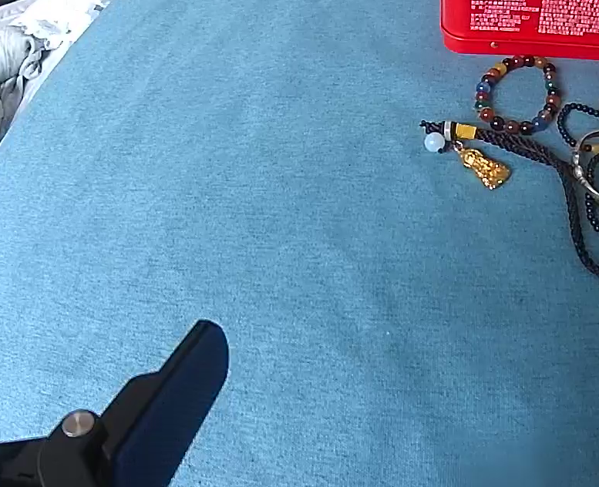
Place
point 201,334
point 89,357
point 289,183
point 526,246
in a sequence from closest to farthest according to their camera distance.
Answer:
point 201,334, point 526,246, point 89,357, point 289,183

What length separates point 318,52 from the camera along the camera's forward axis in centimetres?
27.3

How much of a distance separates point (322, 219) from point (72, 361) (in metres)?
0.131

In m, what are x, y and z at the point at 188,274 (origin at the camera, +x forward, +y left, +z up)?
(0.203, 0.049, -0.014)

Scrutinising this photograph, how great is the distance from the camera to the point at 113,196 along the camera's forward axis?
0.795 feet

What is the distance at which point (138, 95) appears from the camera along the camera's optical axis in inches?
11.52

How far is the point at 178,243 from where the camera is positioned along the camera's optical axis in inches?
8.40

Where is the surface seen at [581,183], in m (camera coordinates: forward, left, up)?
(0.179, -0.122, 0.025)

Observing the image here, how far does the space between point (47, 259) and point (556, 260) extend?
0.805 feet

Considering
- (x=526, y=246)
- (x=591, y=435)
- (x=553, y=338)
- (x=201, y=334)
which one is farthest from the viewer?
(x=526, y=246)

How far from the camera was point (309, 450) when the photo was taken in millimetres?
151

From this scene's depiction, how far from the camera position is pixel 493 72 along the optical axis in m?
0.226

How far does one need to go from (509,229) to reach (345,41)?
0.538ft

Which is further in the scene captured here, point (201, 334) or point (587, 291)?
point (587, 291)

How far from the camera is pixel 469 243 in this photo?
17.9 cm

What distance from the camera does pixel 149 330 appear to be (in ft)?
0.631

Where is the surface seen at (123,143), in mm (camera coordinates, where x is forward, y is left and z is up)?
(266, 107, 56)

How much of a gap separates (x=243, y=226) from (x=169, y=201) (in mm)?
46

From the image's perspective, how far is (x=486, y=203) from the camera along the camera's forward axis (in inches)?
7.35

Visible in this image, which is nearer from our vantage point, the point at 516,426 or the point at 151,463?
the point at 151,463

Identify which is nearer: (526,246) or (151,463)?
(151,463)

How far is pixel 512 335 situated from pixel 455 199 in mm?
65

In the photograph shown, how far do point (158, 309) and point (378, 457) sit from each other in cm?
10.8
